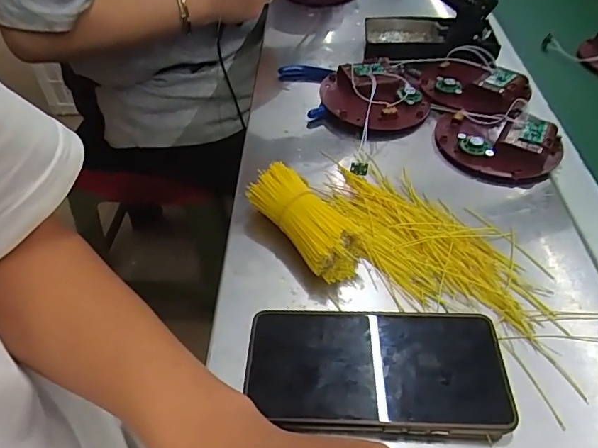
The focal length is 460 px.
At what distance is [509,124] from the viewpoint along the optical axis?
449 millimetres

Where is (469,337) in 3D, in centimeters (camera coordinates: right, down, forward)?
(11.3, 7.5, 30.7)

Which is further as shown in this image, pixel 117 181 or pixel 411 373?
pixel 117 181

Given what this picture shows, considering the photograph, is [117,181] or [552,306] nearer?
[552,306]

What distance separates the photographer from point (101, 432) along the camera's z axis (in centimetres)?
35.4

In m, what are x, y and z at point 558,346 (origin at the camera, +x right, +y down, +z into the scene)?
(0.179, 0.085, 0.318)

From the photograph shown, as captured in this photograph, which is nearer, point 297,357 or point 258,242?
point 297,357

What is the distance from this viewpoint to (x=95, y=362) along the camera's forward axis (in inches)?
10.87

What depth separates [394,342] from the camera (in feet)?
0.997

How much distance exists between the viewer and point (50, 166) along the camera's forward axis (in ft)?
0.936

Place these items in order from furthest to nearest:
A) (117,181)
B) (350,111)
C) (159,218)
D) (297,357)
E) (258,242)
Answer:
(159,218) → (117,181) → (350,111) → (258,242) → (297,357)

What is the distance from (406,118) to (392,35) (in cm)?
18.2

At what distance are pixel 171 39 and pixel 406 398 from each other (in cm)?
54.5

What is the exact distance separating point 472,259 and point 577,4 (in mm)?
1155

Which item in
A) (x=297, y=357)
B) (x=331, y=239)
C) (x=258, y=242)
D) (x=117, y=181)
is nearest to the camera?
(x=297, y=357)

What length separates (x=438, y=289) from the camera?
346mm

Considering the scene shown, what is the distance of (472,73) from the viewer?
50.4 centimetres

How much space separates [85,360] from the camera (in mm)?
278

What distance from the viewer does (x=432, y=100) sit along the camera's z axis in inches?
20.12

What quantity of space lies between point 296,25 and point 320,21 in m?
0.080

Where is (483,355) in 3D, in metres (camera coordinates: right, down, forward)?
(0.119, 0.085, 0.297)

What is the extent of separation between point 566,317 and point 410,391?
13.7cm

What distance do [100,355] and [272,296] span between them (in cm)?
12.6
